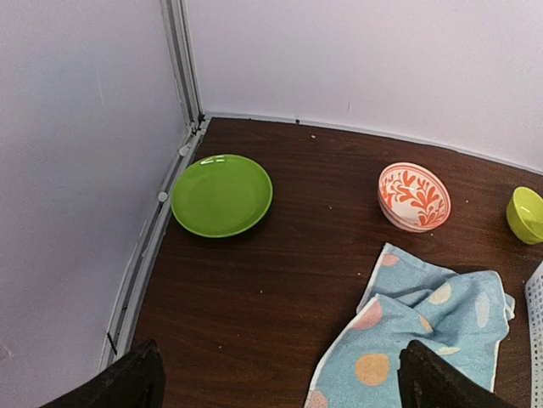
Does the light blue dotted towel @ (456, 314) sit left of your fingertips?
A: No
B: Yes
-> A
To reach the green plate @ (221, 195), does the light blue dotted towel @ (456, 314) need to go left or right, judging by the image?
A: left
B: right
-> A
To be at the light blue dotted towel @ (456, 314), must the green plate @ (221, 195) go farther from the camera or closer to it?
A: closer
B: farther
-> A
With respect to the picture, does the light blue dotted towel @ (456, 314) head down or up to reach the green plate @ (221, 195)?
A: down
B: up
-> B
